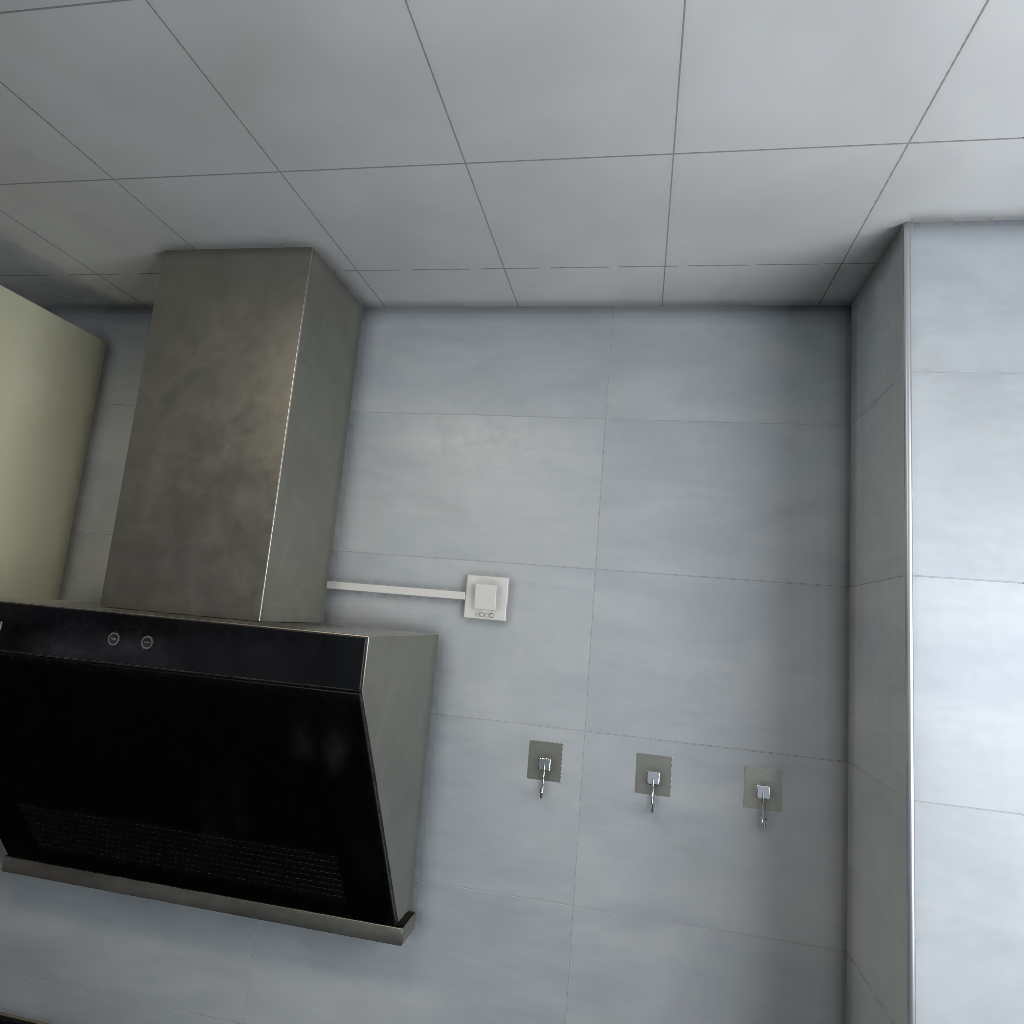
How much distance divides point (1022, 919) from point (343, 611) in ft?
3.863

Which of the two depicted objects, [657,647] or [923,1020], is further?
[657,647]

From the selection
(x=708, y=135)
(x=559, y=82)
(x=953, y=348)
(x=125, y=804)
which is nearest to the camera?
(x=559, y=82)

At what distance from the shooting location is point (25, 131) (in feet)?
3.330

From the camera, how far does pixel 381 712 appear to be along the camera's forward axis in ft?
3.486

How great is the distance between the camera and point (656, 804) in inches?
48.24

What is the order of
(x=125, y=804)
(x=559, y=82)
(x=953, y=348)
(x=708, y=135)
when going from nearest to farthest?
(x=559, y=82) < (x=708, y=135) < (x=953, y=348) < (x=125, y=804)

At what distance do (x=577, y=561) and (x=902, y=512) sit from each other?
56.4cm

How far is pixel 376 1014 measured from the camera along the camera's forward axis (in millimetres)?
1250

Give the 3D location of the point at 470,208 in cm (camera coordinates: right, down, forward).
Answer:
(-6.8, -49.8, 111.0)

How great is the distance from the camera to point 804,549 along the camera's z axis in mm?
1254

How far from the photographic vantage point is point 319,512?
1.354 m

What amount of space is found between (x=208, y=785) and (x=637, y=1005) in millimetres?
831

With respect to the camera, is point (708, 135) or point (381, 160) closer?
point (708, 135)

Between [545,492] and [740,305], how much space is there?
1.775 ft

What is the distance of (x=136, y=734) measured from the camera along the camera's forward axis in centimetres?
111.3

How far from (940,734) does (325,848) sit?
0.961m

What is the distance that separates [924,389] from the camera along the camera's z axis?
1001 mm

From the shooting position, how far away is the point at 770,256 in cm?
117.3

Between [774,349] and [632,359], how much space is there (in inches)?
10.81

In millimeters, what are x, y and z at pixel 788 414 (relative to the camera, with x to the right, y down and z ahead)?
(532, -188, 1301)

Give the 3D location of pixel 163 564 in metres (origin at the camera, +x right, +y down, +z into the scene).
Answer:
(-0.625, 0.094, 1.213)
